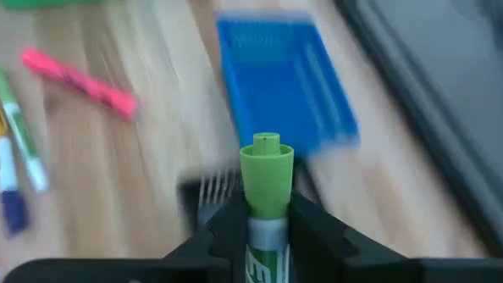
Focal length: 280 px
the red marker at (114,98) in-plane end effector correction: Left 131 mm, up 13 mm.
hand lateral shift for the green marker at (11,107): Left 212 mm.
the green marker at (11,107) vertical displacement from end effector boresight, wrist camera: Up 10 mm.
